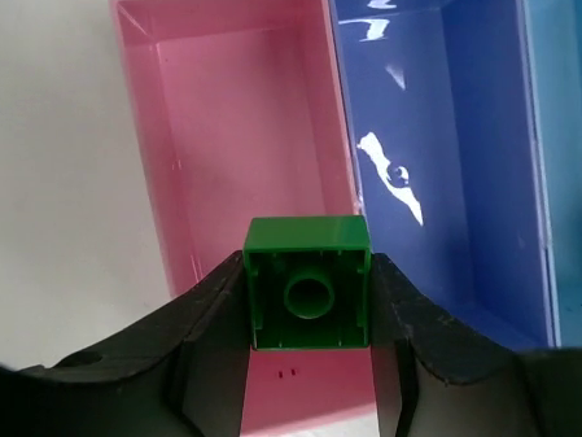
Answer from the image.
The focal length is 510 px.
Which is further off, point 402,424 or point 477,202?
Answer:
point 477,202
